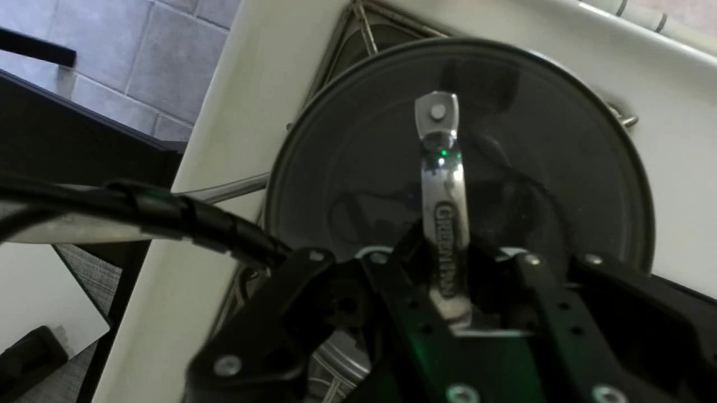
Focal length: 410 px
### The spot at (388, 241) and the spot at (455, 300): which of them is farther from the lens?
spot at (388, 241)

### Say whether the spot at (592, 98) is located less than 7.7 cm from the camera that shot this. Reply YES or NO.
NO

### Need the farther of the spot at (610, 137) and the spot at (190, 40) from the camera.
spot at (190, 40)

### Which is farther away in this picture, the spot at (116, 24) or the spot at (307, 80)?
spot at (116, 24)

